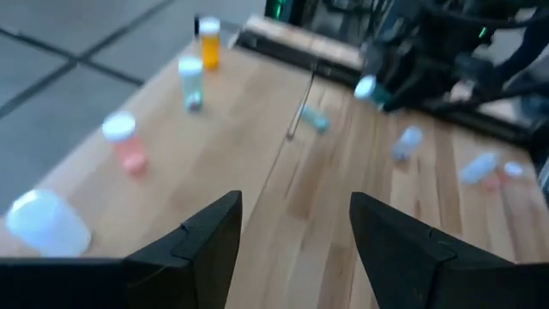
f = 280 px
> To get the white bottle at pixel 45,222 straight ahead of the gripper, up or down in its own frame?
Down.
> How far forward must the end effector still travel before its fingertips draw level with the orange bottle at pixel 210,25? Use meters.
0.299 meters.
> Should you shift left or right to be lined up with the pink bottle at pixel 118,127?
Left.
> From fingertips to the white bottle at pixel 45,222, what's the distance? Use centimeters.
18.6 centimeters.
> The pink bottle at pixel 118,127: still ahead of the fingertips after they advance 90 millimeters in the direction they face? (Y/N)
Y.
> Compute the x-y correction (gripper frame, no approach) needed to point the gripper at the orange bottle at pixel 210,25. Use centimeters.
Left 9.7 centimeters, up 9.3 centimeters.
